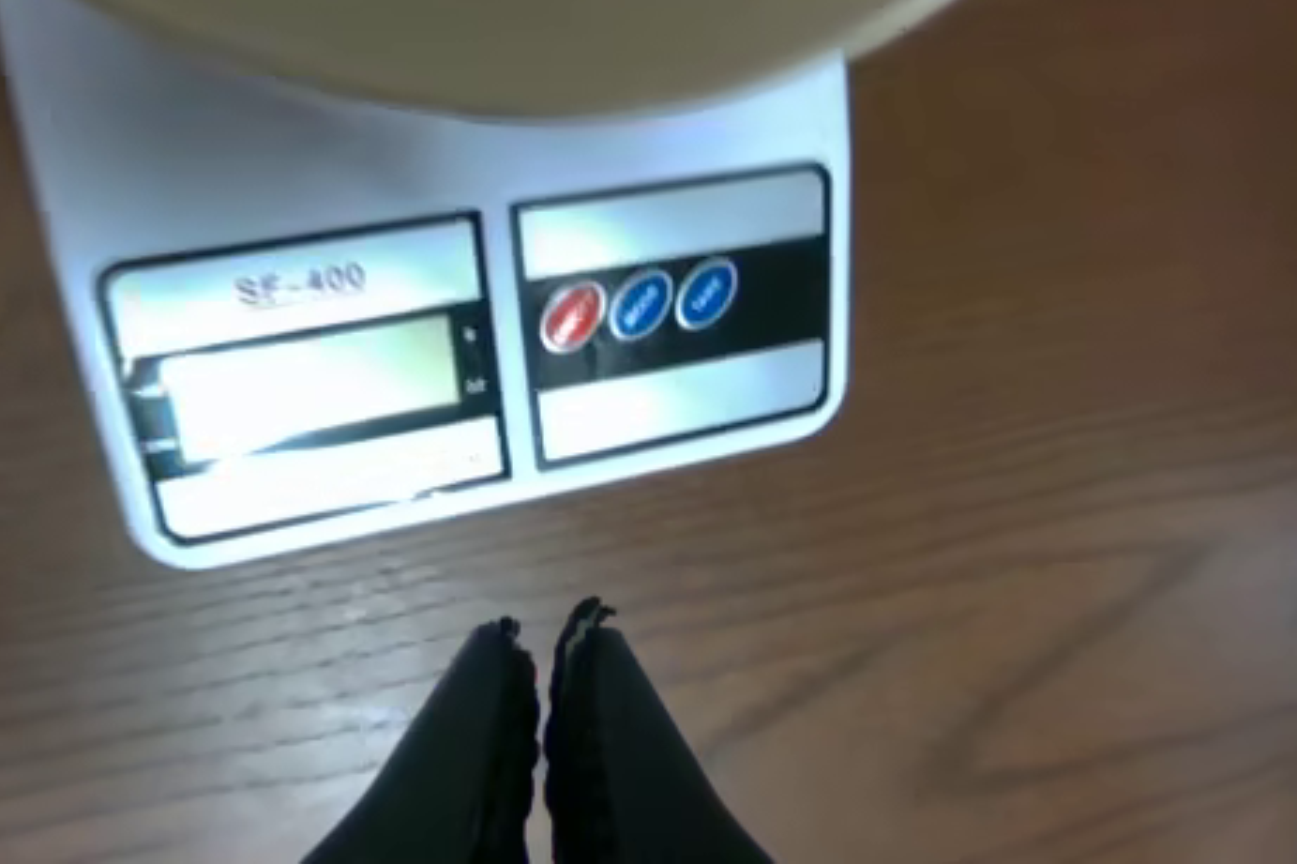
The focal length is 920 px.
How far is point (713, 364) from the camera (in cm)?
19.5
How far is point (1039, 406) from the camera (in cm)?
24.0
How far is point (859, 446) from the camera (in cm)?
22.7
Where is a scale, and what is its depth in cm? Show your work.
Position in the image: (429, 316)
Edges: (52, 258), (848, 258)
Apparent span = 848 - 52 = 796 px
Actual span: about 15.4 cm
Depth = focal length * actual span / apparent span = 920 * 15.4 / 796 = 17.8 cm
